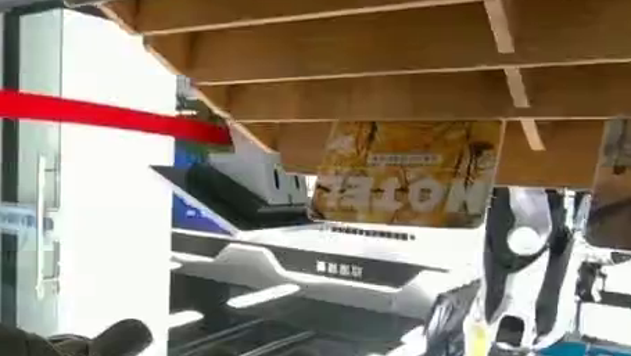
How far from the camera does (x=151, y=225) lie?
3.880 metres

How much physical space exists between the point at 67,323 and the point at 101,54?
5.228 feet

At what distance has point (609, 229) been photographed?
15.7 cm

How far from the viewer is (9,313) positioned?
11.552 ft

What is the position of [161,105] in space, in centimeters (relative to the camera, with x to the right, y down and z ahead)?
(-103.2, -48.3, 394.6)

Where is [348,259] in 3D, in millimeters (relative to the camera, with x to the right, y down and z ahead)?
(427, 1134, 8405)

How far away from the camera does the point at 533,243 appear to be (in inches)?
72.22

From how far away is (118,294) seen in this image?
3.608m

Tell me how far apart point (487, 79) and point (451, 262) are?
7.680m

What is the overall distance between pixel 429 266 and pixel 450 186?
7.808m

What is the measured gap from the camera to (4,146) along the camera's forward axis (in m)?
3.525

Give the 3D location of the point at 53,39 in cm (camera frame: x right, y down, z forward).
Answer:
(-148.0, -79.0, 325.6)

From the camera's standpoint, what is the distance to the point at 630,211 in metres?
0.156

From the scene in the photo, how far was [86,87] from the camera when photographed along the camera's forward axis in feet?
10.991

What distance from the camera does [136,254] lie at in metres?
3.755
